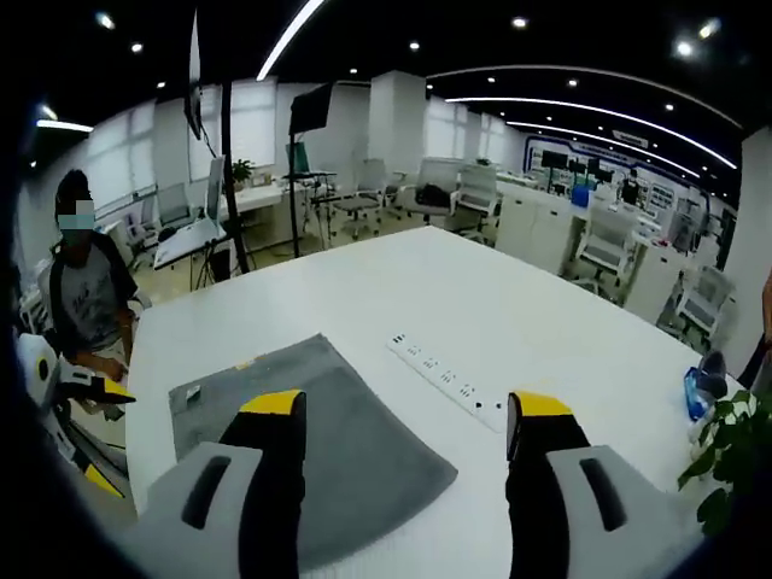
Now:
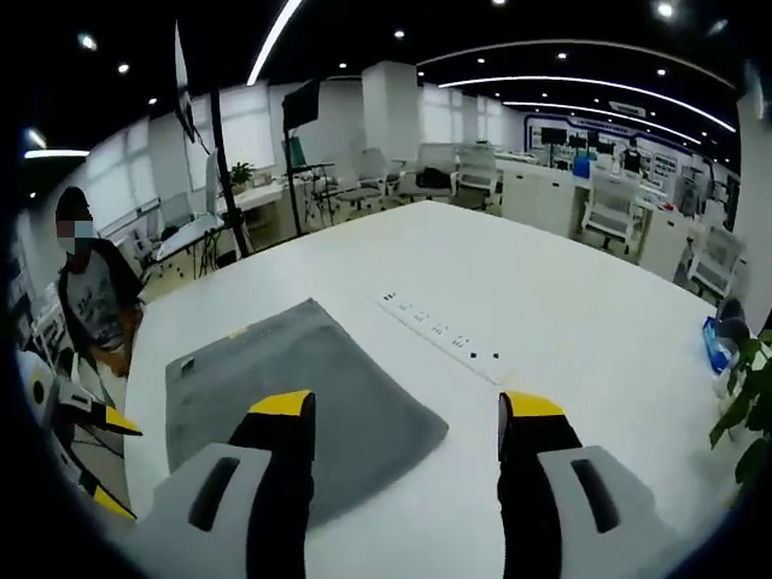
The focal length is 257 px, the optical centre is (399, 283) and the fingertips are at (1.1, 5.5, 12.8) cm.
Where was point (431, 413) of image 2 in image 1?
[441, 458]
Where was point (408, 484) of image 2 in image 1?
[421, 521]
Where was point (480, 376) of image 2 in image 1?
[485, 426]
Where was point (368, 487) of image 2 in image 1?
[380, 527]
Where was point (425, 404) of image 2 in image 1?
[435, 450]
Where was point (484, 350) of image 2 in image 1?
[488, 400]
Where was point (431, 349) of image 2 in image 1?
[440, 397]
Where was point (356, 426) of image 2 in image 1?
[372, 469]
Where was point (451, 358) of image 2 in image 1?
[459, 408]
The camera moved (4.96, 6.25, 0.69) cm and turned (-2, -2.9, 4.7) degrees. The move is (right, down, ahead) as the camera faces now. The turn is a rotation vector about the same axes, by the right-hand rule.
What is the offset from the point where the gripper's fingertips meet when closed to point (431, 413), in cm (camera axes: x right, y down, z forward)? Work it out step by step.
Same point in image 1: (441, 458)
Lens distortion: too large to triangulate
Depth ≈ 27.2 cm
Right of the camera ≈ 3.8 cm
Down from the camera ≈ 15.2 cm
Offset = (right, down, depth) − fingertips = (3.8, 15.2, 27.2) − (1.1, 5.5, 12.8) = (2.7, 9.7, 14.4) cm
Between the fingers? no
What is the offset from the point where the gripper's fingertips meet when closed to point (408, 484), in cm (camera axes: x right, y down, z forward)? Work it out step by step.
Same point in image 1: (421, 521)
Lens distortion: too large to triangulate
Depth ≈ 19.7 cm
Right of the camera ≈ 0.9 cm
Down from the camera ≈ 20.0 cm
Offset = (right, down, depth) − fingertips = (0.9, 20.0, 19.7) − (1.1, 5.5, 12.8) = (-0.2, 14.5, 6.9) cm
Between the fingers? no
